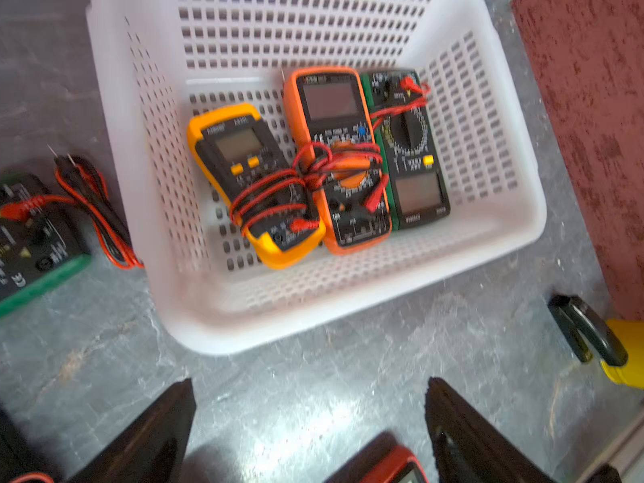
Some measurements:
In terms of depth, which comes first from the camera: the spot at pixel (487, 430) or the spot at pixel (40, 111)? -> The spot at pixel (487, 430)
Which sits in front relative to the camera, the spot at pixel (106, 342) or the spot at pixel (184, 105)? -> The spot at pixel (106, 342)
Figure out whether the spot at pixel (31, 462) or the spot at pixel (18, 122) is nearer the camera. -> The spot at pixel (31, 462)
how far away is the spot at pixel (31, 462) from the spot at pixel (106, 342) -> 8.1 cm
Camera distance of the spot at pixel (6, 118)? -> 20.8 cm
